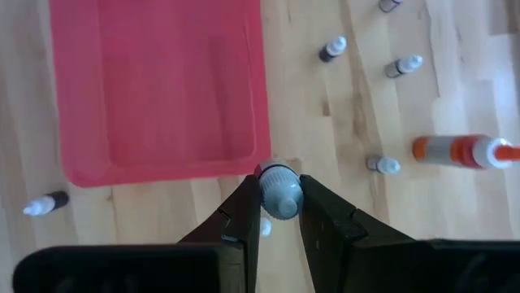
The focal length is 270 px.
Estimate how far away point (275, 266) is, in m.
0.32
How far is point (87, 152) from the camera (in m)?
0.29
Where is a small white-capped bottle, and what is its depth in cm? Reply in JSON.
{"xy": [403, 66], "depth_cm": 30.0}
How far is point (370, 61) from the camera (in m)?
0.33
